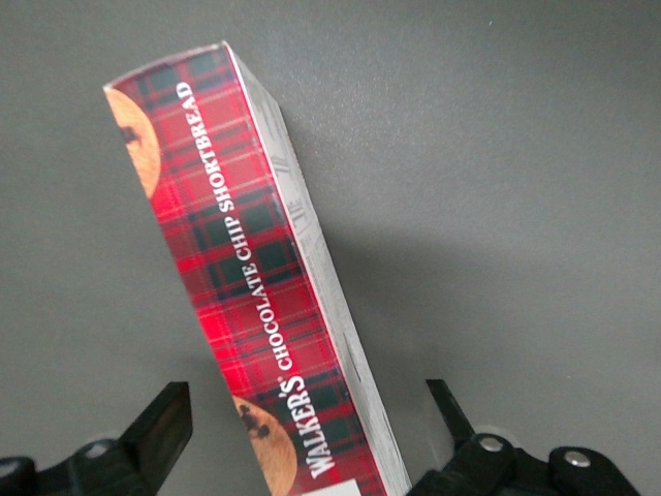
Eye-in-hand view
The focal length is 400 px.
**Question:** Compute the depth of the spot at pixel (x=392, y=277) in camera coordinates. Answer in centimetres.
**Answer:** The camera is 22.0 cm from the spot at pixel (x=392, y=277).

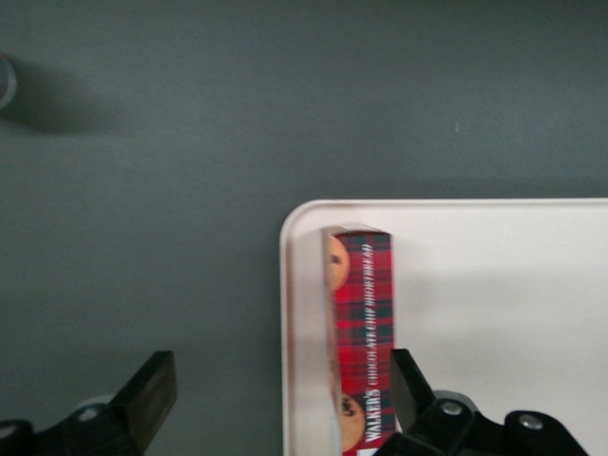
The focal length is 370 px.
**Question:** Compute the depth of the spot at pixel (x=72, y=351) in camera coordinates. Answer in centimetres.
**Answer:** The camera is 30.9 cm from the spot at pixel (x=72, y=351).

